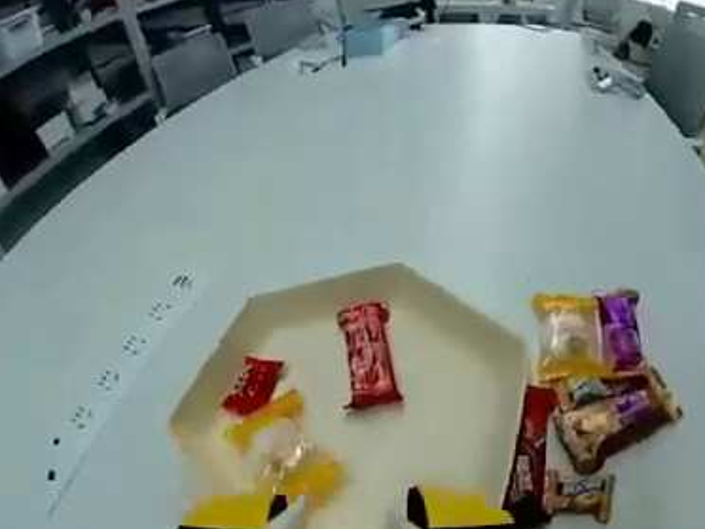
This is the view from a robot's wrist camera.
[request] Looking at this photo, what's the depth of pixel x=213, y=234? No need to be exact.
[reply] Approximately 17 inches
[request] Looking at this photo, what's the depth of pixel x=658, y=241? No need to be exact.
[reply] Approximately 12 inches
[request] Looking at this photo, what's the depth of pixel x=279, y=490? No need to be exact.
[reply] Approximately 7 inches
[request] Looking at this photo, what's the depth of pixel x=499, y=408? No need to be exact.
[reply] Approximately 8 inches
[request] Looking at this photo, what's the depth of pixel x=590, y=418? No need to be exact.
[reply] Approximately 7 inches
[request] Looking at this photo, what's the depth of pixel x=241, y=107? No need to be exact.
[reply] Approximately 33 inches
